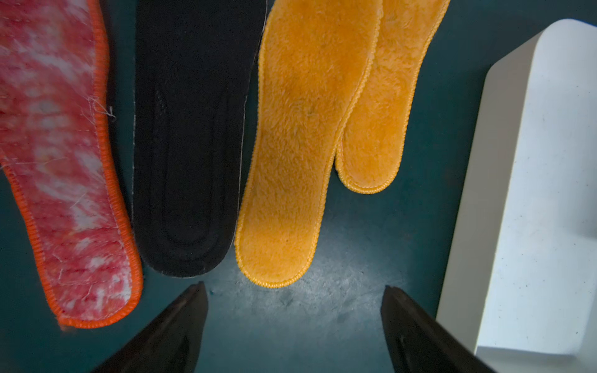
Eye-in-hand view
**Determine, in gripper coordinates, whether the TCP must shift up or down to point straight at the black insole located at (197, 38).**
up

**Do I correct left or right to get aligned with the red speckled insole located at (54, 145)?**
left

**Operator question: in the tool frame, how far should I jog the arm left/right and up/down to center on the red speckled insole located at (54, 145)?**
left by 145 mm; up by 49 mm

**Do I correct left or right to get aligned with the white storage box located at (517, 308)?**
right

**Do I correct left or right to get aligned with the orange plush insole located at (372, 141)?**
right

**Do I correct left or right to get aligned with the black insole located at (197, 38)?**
left

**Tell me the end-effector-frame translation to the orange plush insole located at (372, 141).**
right by 58 mm; up by 42 mm; forward by 92 mm

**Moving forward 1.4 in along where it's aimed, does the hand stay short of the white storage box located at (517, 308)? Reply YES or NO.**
YES

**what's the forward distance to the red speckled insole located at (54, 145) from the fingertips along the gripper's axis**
59 mm

